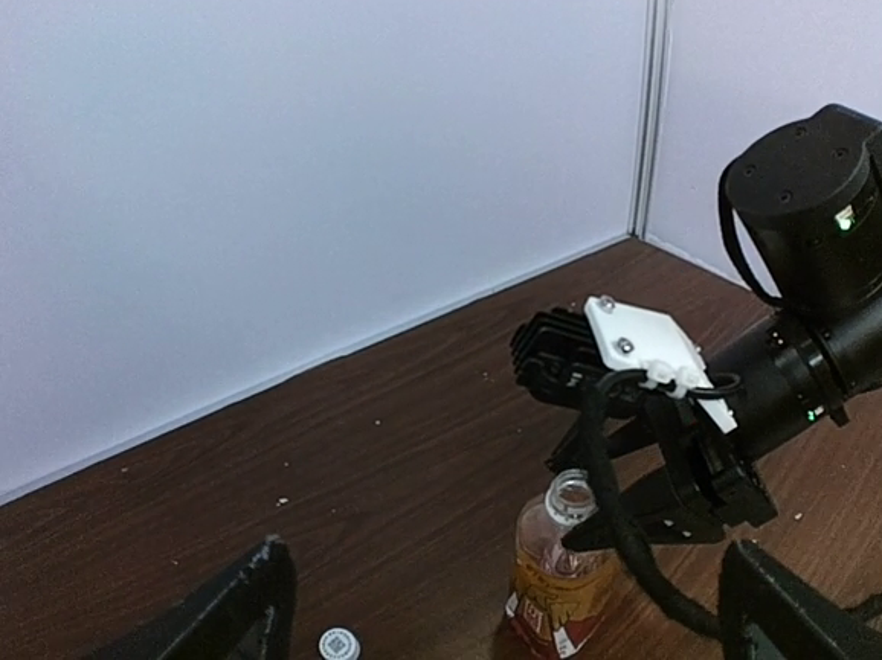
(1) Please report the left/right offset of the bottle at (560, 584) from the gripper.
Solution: 31 millimetres right or so.
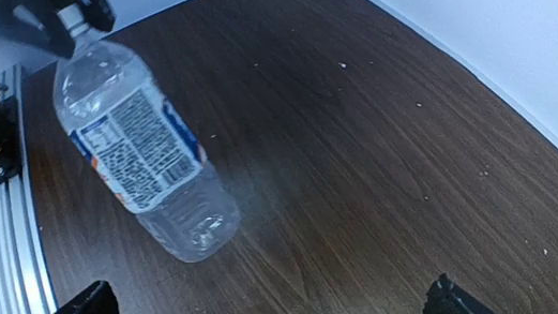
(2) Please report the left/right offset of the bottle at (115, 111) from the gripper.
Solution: 90 millimetres left or so.
